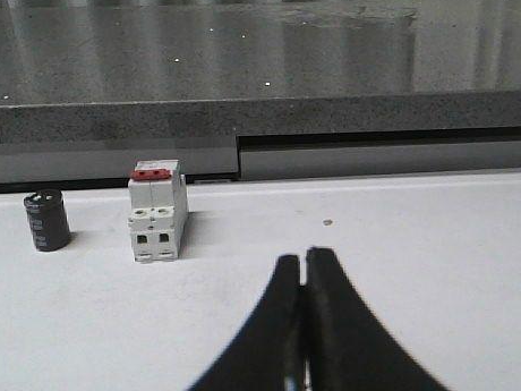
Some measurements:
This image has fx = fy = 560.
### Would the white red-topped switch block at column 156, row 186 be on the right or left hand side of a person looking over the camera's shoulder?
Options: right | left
left

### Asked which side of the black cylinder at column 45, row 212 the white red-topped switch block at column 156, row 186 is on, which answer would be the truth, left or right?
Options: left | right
right

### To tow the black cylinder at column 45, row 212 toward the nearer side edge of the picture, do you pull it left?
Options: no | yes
yes

